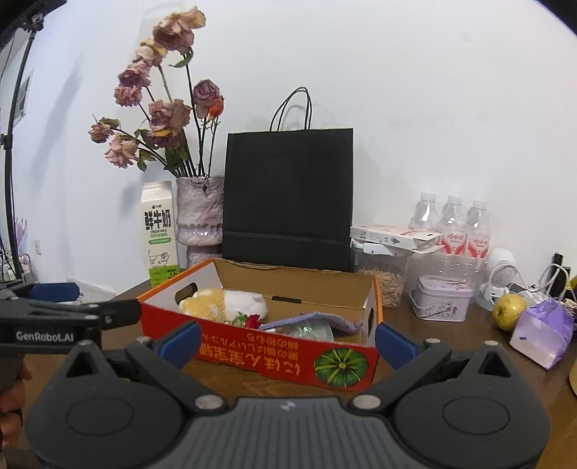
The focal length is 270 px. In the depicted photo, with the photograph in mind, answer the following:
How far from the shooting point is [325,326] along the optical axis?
0.32 m

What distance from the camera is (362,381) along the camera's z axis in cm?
26.7

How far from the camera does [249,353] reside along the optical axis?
0.29 metres

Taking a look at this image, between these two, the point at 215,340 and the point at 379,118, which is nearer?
the point at 215,340

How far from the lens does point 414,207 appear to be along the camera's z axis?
1.695 ft

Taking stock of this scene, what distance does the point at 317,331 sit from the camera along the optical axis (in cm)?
31.3

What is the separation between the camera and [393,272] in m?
0.47

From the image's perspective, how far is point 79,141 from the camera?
728mm

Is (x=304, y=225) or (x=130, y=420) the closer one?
(x=130, y=420)

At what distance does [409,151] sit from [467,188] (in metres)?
0.15

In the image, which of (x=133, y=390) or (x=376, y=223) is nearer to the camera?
(x=133, y=390)

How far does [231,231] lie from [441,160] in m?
0.46

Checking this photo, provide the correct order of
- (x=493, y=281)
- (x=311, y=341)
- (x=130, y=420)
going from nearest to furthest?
1. (x=130, y=420)
2. (x=311, y=341)
3. (x=493, y=281)

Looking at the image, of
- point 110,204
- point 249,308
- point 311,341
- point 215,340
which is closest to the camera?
point 311,341

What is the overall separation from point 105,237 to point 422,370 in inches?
39.82

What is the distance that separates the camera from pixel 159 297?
0.38 meters

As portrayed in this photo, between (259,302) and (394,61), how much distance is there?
567 millimetres

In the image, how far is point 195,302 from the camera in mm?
354

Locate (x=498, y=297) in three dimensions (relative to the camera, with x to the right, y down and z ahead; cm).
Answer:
(45.1, 7.9, 44.5)

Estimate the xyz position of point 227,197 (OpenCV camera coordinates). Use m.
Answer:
(-0.122, -0.123, 0.508)

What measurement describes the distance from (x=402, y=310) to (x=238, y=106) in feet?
1.89

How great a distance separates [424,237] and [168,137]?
48.2 centimetres

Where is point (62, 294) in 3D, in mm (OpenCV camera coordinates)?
(-215, 32, 185)
